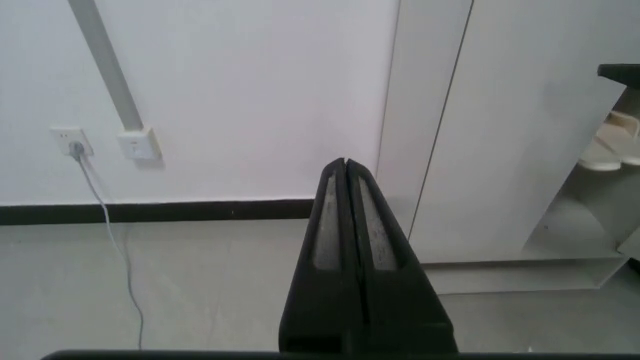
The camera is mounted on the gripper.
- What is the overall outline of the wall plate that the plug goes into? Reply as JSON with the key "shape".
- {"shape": "rectangular"}
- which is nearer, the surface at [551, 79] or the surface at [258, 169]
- the surface at [551, 79]
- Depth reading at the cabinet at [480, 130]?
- About 42 centimetres from the camera.
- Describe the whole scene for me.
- The view shows part of an indoor room with a white wall, a dark baseboard and a pale grey floor. Wall fittings and a cable are on the left, and white panels with an open shelf area are on the right. The black gripper points into the scene from the bottom.
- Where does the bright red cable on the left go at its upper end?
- It's white or grey, not red; it goes to the wall socket.
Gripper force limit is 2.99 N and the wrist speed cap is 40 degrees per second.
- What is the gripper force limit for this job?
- The gripper force limit is 2.99 N.
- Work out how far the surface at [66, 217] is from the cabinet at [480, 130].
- About 91 centimetres, straight-line.
